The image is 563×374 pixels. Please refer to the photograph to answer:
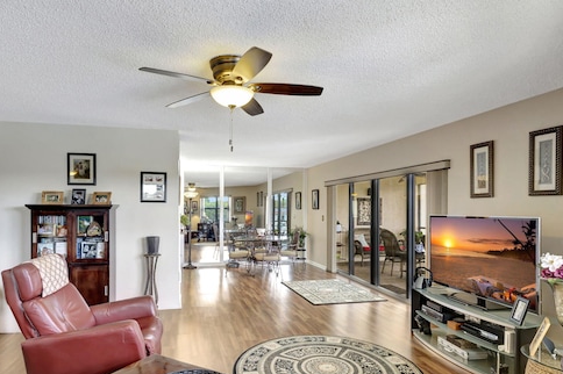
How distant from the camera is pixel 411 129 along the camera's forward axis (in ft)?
15.0

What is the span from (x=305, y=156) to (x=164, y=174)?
10.4ft

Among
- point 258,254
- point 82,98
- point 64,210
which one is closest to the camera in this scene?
point 82,98

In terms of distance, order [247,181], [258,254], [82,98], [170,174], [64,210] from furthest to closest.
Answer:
[247,181] > [258,254] > [170,174] > [64,210] > [82,98]

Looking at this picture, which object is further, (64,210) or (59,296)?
(64,210)

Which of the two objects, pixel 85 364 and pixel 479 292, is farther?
pixel 479 292

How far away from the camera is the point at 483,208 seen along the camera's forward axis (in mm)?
3807

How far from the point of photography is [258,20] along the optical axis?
191 cm

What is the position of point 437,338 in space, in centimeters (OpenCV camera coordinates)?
(153, 149, 348)

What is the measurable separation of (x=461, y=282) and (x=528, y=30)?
2255mm

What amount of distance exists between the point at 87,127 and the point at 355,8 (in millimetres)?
3669

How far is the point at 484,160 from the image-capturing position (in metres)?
3.78

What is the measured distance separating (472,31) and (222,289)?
5.01 meters

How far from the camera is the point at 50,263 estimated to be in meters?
2.78

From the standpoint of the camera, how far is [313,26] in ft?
6.51

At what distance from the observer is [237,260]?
337 inches

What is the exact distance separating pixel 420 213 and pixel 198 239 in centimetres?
969

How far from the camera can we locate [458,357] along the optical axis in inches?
122

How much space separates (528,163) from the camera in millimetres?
3308

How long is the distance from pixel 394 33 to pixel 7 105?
357 cm

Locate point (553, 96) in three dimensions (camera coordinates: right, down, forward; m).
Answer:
(2.28, -0.75, 3.12)

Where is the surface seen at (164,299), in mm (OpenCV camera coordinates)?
(-1547, 1483, 4522)

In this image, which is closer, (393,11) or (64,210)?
(393,11)
